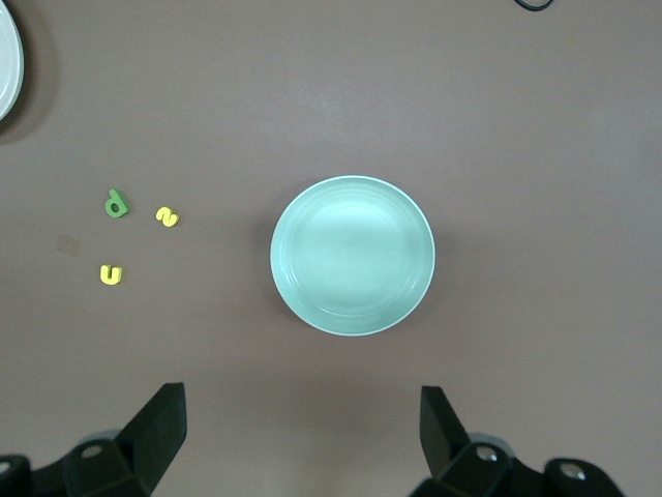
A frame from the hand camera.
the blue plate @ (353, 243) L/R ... right
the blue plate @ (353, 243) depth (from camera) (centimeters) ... 49.7
